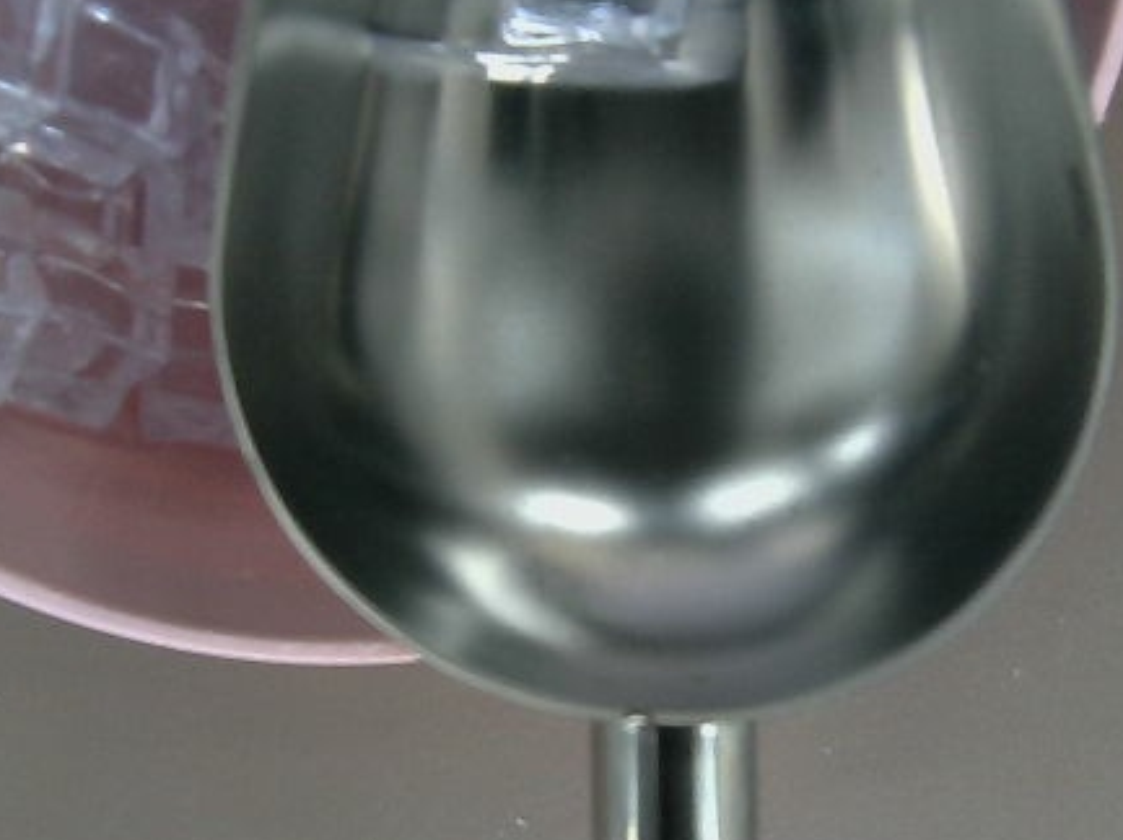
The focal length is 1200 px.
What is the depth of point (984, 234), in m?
0.136
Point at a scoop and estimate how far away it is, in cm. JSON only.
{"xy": [673, 361], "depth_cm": 13.0}
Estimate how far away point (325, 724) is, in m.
0.251
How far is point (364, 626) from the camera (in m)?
0.169
